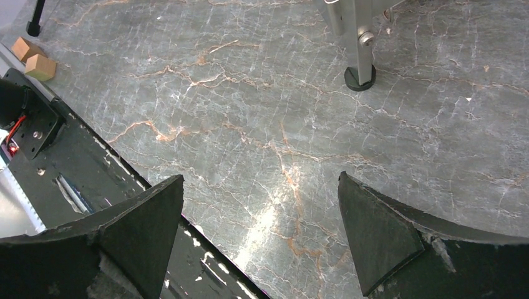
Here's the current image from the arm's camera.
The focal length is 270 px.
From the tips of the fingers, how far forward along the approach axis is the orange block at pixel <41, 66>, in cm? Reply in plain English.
The gripper's remaining advance to be level with the orange block at pixel <41, 66> is 25.3 cm.
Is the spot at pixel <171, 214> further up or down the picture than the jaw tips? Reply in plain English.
In the picture, the spot at pixel <171, 214> appears further down.
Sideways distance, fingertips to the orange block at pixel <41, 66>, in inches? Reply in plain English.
The lateral move that lines the hand up with the orange block at pixel <41, 66> is 12.5 in left.
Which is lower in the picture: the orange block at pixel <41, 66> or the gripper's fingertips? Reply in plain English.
The gripper's fingertips are lower in the picture.
